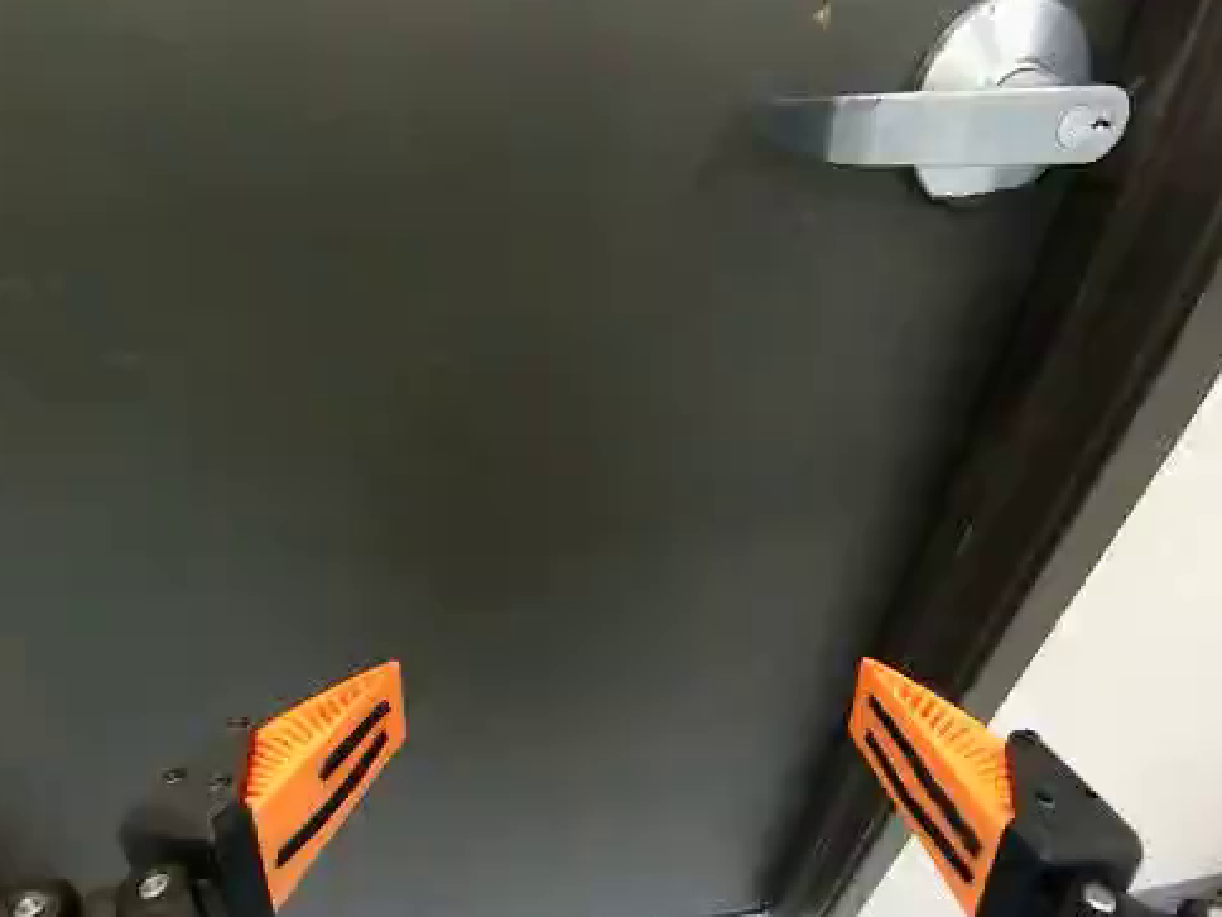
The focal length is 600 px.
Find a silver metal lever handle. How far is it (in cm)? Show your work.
Location: (1008, 125)
Endpoints: (763, 126), (1124, 126)
Size in pixels = 1124 - 763 = 361 px
Physical size: about 14.3 cm
Depth = focal length * physical size / size in pixels = 600 * 14.3 / 361 = 23.8 cm
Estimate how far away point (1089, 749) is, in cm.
57.4
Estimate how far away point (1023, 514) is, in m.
0.376
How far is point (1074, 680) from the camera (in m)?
0.481
